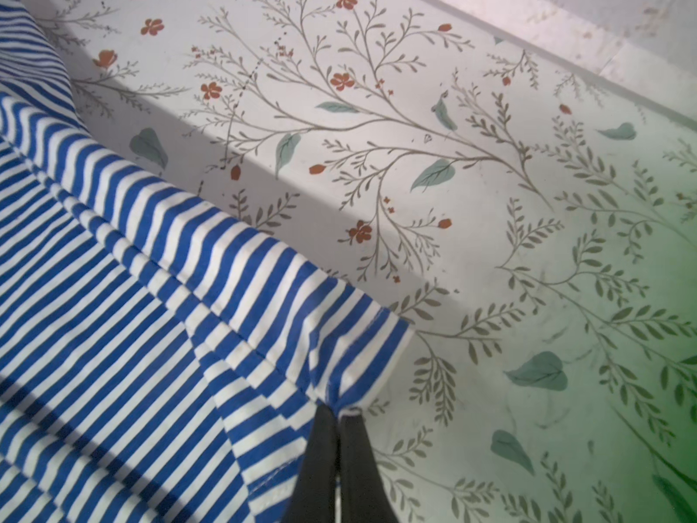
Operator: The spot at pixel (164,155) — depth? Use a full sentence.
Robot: In camera coordinates, the spot at pixel (164,155) has a depth of 18.0 centimetres.
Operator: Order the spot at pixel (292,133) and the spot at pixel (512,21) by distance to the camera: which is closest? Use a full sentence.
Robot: Of the spot at pixel (292,133) and the spot at pixel (512,21), the shallower in depth is the spot at pixel (292,133).
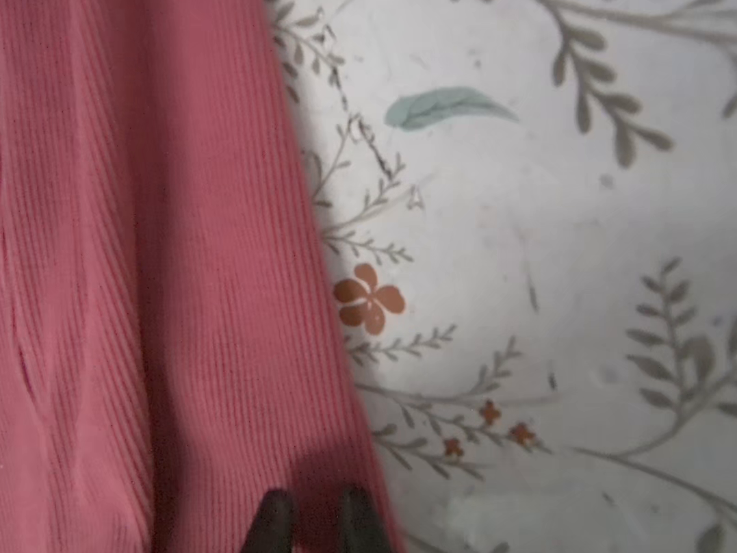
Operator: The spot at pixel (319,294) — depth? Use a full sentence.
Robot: In camera coordinates, the spot at pixel (319,294) has a depth of 9.9 centimetres.
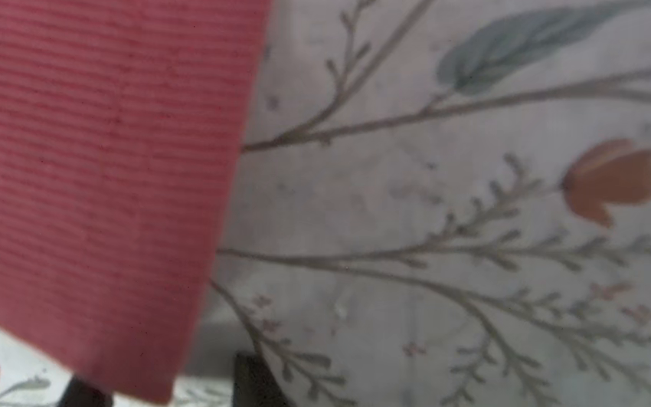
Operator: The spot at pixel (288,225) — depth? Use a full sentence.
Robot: In camera coordinates, the spot at pixel (288,225) has a depth of 8.7 centimetres.
